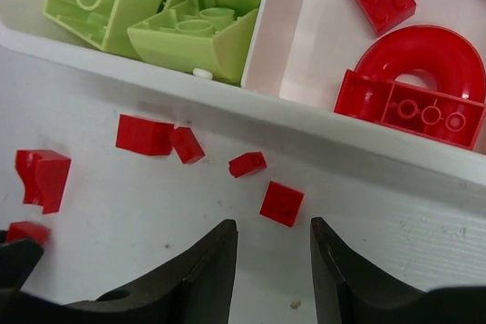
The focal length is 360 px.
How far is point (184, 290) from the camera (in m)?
0.08
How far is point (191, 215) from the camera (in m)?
0.18
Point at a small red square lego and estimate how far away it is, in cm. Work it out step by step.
Location: (282, 203)
Edges: (263, 197), (298, 210)
Apparent span = sqrt((298 - 263)^2 + (210 - 197)^2) = 37 px
True span ≈ 1.7 cm
Distance from the camera = focal length * true span / apparent span = 360 * 1.7 / 37 = 16.5 cm
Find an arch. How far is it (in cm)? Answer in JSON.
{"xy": [415, 77], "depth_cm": 13.3}
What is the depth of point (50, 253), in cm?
20.3
